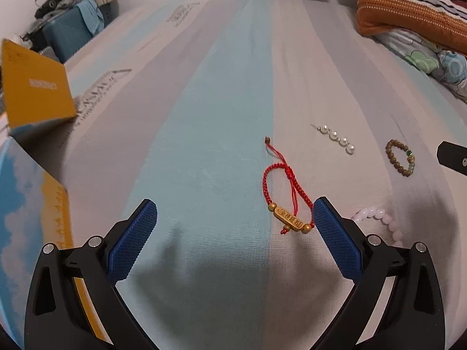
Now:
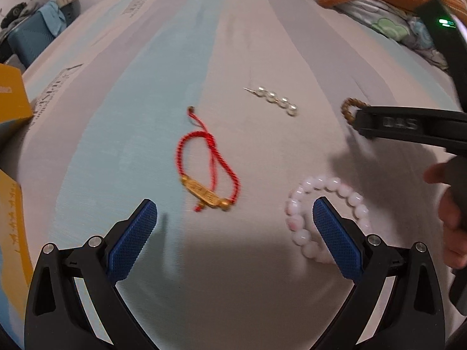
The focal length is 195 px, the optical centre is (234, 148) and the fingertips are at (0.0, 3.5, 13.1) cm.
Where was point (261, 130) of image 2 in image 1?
[328, 166]
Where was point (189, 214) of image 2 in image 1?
[275, 235]
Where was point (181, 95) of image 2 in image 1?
[253, 124]
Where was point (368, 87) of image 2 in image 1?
[404, 126]
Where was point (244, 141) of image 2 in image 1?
[315, 174]
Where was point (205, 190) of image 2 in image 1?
[291, 216]
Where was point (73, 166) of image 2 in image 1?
[143, 180]
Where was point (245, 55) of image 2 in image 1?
[305, 89]
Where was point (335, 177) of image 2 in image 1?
[382, 208]
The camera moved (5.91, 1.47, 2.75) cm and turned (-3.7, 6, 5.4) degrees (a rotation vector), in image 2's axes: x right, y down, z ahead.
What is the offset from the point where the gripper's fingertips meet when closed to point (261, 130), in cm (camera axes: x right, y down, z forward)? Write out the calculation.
Match in image 1: (328, 166)
Lens distortion: too large to triangulate
Depth by eye ~ 18.3 cm
Right of the camera = (x - centre x) * depth / focal length = (261 - 234) * 18.3 / 195 = 2.5 cm
Down from the camera = (y - centre y) * depth / focal length = (130 - 148) * 18.3 / 195 = -1.7 cm
Offset = (right, down, depth) - fingertips = (2.5, -1.7, 18.3) - (0.0, 3.5, 13.1) = (2.5, -5.2, 5.2) cm
Would closing now pinch that exact spot? no
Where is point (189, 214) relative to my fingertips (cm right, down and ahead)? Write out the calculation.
Match in image 1: (275, 235)
Lens distortion: too large to triangulate
Depth by eye ~ 13.6 cm
Right of the camera ~ -3.4 cm
Down from the camera ~ 4.8 cm
Offset = (right, down, depth) - fingertips = (-3.4, 4.8, 13.6) - (0.0, 3.5, 13.1) = (-3.4, 1.3, 0.5) cm
Would closing now pinch that exact spot? maybe
